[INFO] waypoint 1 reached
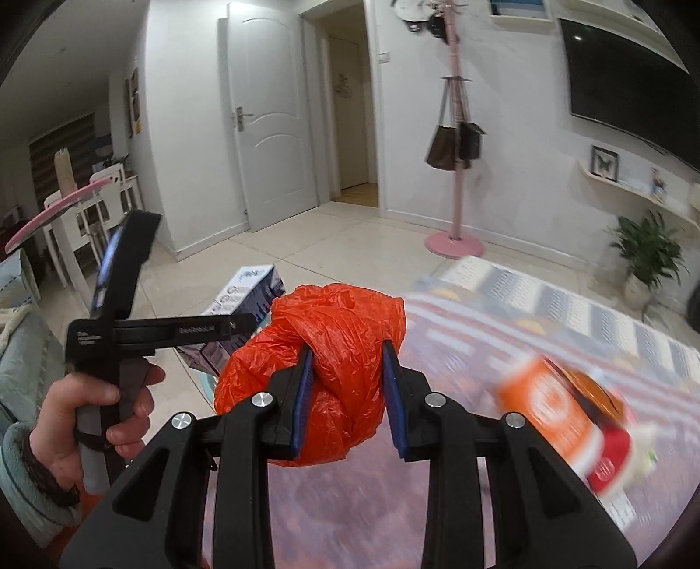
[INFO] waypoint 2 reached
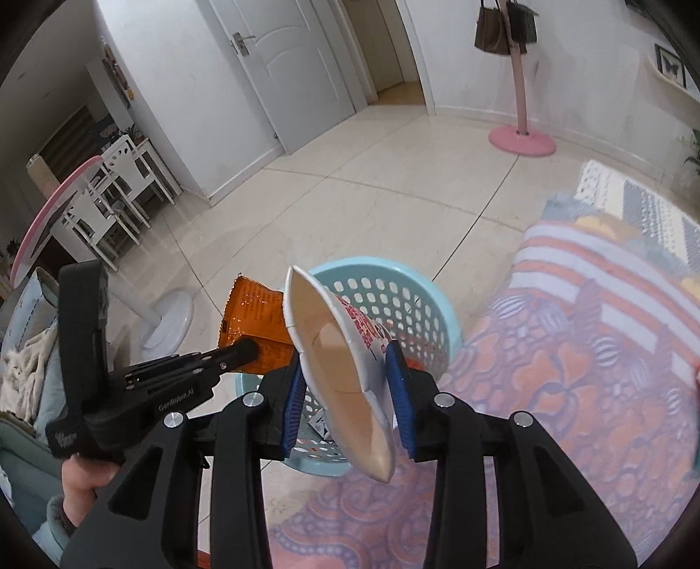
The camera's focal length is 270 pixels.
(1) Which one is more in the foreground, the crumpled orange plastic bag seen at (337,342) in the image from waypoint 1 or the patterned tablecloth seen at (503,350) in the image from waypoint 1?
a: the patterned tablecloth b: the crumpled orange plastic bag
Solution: b
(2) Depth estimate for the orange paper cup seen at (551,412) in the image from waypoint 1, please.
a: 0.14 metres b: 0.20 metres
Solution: a
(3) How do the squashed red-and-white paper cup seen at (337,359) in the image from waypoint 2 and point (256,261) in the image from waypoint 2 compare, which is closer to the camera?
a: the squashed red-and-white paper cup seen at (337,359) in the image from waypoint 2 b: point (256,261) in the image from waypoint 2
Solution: a
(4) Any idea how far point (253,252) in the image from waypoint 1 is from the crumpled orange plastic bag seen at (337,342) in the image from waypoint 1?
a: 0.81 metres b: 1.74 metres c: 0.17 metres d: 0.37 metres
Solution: b
